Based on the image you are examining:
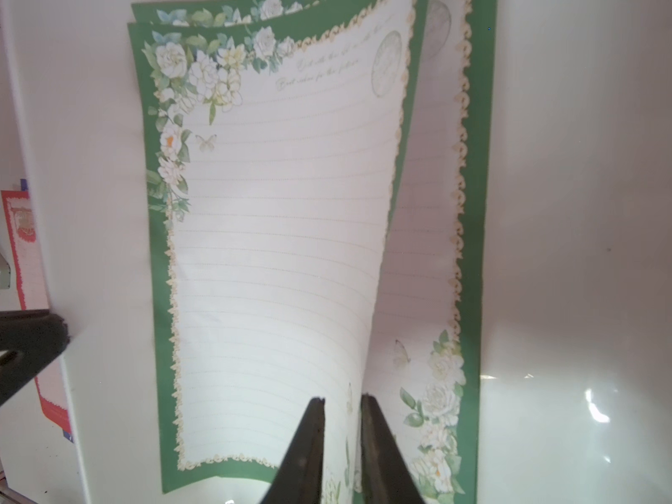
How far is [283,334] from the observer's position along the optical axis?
0.163m

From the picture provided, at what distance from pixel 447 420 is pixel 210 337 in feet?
0.461

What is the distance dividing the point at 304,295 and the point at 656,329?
0.139 m

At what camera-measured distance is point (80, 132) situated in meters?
0.142

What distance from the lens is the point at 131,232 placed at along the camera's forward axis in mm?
159

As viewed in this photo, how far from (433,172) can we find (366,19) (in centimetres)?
6.5

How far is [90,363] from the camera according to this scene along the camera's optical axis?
151 mm

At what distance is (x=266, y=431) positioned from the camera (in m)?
0.178

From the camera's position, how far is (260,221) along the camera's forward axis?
15.7 centimetres

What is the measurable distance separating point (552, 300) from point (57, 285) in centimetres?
22.1

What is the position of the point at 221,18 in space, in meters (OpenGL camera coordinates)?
(-0.057, 0.110, -0.144)

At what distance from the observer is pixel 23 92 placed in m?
0.128

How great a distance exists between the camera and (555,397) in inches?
4.22

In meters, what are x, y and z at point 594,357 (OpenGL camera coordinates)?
(0.094, -0.035, -0.099)

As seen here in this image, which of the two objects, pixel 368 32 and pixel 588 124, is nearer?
pixel 588 124

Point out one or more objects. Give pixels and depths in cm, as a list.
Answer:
- top green sheet (278, 261): 15.7 cm

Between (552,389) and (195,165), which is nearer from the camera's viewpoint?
(552,389)

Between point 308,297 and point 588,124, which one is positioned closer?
point 588,124
